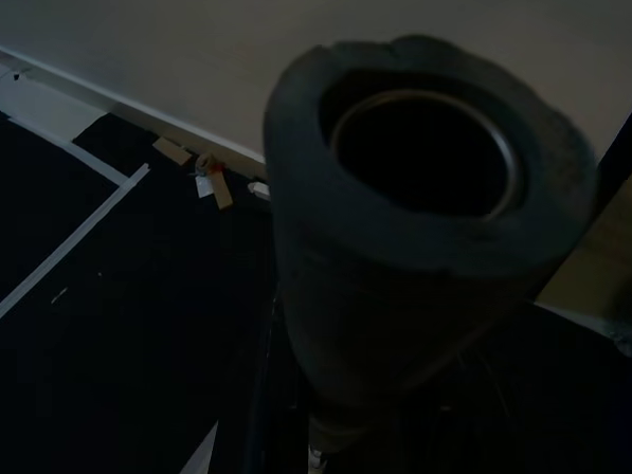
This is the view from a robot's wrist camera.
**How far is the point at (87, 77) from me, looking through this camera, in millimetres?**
954

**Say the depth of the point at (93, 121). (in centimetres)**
100.0

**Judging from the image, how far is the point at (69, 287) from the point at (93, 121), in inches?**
16.4

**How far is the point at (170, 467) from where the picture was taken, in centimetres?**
61.3

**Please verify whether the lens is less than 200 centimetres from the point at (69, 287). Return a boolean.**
true

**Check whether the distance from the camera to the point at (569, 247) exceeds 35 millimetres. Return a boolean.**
true

